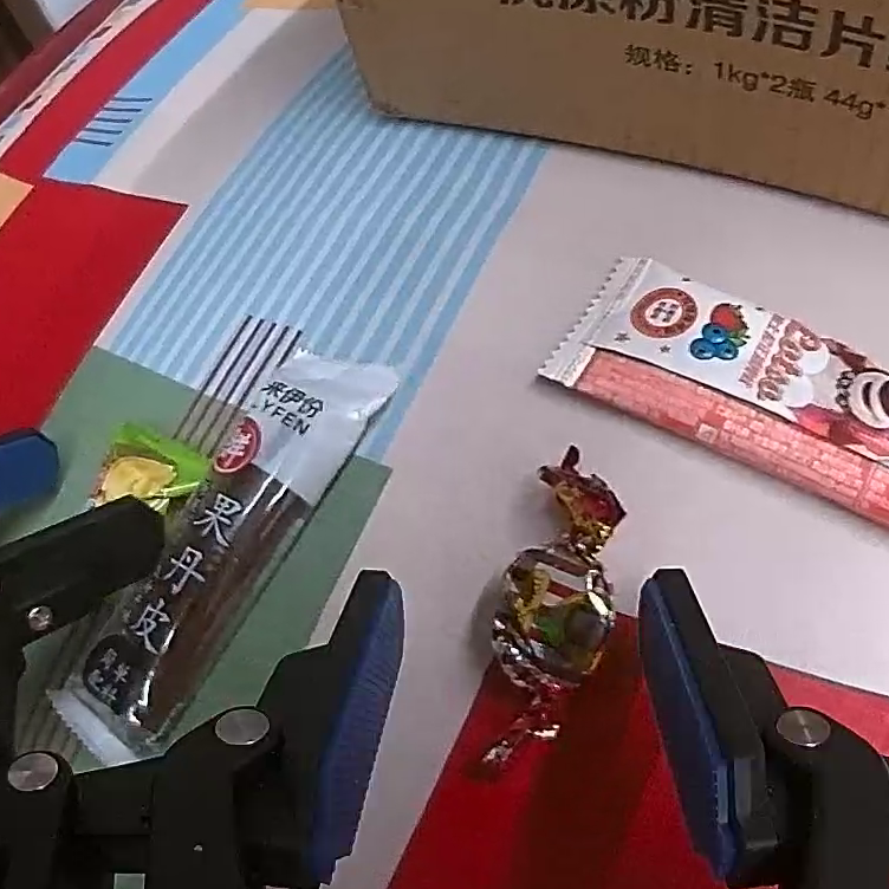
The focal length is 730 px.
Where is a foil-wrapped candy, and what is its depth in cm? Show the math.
Position in the image: (552, 622)
Edges: (500, 599), (611, 628)
Size in pixels = sqrt((611 - 500)**2 + (628 - 599)**2) = 115 px
Actual size ~ 2.0 cm
Depth = focal length * actual size / size in pixels = 730 * 2.0 / 115 = 12.7 cm
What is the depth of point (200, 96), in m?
0.245
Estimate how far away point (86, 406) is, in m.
0.180
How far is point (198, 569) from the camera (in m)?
0.135
